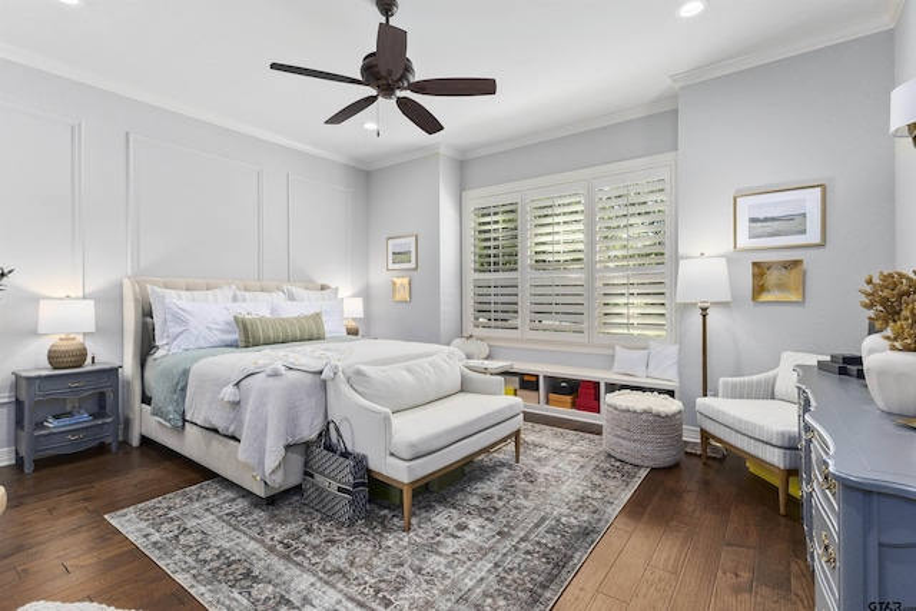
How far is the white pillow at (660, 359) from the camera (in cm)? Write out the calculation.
Edge pixels: (662, 343), (662, 380)
Physical span: about 33.5 cm
Span in the image = 380 - 343 = 37 px
Focal length: about 430 px
Distance from the camera = focal length * physical span / span in the image = 430 * 33.5 / 37 = 389.3 cm
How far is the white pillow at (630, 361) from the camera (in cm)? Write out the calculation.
Edge pixels: (613, 359), (648, 363)
Physical span: about 33.1 cm
Span in the image = sqrt((648 - 613)^2 + (363 - 359)^2) = 35 px
Distance from the camera = focal length * physical span / span in the image = 430 * 33.1 / 35 = 406.7 cm
